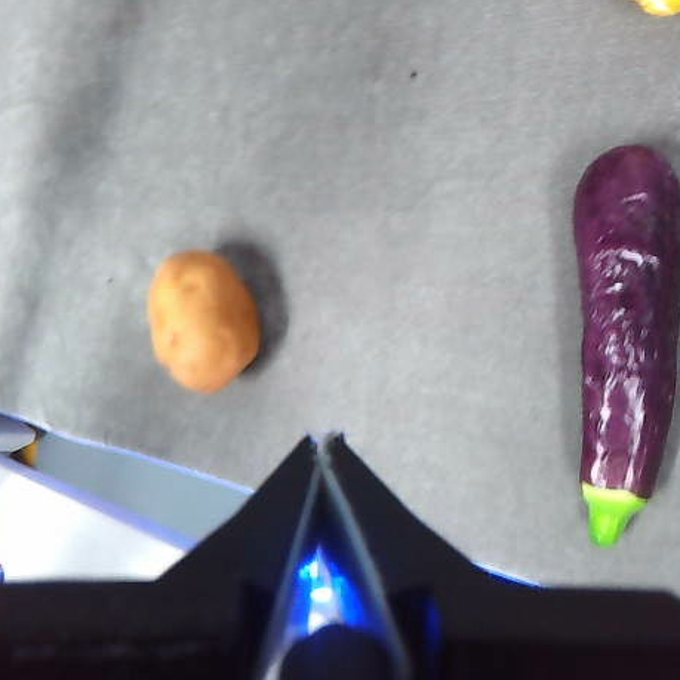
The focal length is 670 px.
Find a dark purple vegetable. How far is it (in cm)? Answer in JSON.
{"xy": [630, 199], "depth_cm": 26.7}
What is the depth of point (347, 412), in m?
0.383
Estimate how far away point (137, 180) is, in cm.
50.4
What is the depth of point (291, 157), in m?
0.423
